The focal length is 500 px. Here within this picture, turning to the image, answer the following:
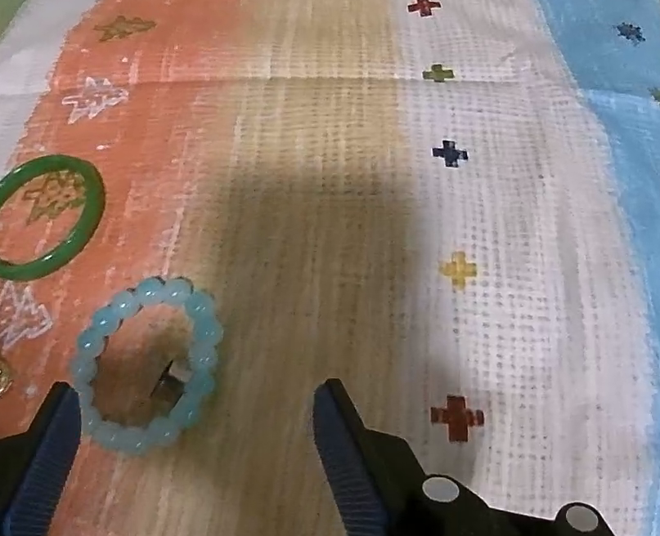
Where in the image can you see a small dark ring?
(170,378)

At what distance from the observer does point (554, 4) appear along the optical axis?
278 millimetres

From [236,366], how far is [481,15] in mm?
247

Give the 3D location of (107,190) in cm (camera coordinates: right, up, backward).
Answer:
(-10.6, 3.8, -22.3)

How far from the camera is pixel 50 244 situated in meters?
0.210

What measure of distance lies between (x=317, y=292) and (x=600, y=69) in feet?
0.709

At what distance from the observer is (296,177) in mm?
223

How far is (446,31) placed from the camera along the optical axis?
0.265 meters

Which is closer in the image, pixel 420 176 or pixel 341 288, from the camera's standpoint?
pixel 341 288

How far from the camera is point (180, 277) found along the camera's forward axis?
201 millimetres

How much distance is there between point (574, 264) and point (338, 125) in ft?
0.410

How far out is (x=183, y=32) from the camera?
0.914 feet

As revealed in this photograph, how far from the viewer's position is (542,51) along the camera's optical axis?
255mm

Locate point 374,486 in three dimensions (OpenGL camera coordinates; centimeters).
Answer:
(0.9, -3.8, -8.3)

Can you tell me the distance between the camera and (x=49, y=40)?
0.287 metres

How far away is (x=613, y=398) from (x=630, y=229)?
7.8 cm

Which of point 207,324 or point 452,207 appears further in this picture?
point 452,207

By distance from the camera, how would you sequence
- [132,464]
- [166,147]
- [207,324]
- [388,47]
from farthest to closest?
[388,47], [166,147], [207,324], [132,464]
